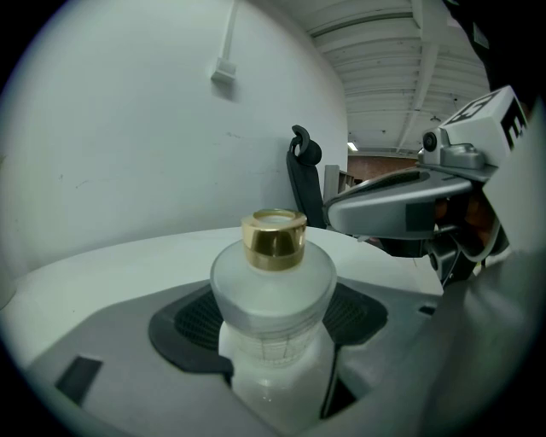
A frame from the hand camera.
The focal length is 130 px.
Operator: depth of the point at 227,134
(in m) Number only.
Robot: 0.431
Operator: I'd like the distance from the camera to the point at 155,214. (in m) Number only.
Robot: 0.312
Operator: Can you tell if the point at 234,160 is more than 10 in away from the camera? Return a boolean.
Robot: true
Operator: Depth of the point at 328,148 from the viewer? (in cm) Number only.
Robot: 113.3
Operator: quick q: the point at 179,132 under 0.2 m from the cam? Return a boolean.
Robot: false
